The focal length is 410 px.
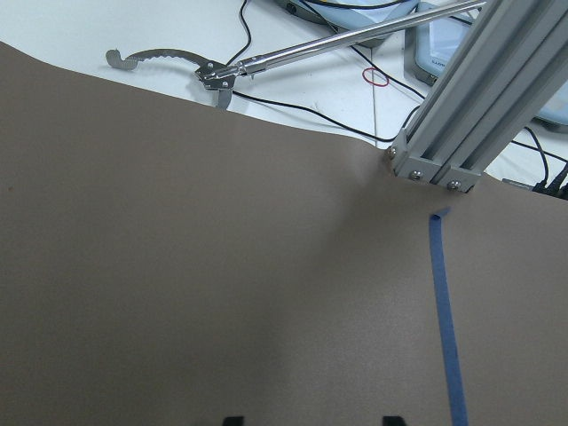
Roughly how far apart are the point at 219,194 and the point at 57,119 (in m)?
0.123

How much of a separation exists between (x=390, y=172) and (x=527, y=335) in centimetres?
14.7

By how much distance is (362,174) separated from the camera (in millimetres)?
322

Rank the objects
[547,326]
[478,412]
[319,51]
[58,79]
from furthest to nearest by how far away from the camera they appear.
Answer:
[319,51] > [58,79] > [547,326] > [478,412]

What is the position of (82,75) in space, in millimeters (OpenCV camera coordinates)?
(-153, -106, 312)

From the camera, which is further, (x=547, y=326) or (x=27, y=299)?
(x=547, y=326)

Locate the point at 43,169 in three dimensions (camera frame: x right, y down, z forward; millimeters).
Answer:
(-150, -28, 256)

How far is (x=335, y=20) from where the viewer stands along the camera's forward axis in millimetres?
616

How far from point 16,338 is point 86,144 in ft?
0.435

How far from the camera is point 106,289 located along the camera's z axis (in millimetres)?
222

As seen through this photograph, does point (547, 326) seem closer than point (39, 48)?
Yes

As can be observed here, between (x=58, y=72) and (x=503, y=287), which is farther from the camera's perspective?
(x=58, y=72)

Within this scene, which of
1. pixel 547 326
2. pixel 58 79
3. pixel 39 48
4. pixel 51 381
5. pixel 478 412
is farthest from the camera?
pixel 39 48

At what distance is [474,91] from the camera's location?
0.265 metres

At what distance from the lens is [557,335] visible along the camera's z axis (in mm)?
275

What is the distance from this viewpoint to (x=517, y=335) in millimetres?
268

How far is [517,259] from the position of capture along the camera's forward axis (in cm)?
30.8

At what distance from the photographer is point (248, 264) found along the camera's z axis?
0.252 m

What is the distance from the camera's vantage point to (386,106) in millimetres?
568

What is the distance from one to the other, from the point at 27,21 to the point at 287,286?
1.589ft

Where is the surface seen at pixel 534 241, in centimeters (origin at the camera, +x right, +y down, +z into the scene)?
(19.7, 2.1, 32.4)

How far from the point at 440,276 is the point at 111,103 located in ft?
0.870

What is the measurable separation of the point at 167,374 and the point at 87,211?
4.29 inches
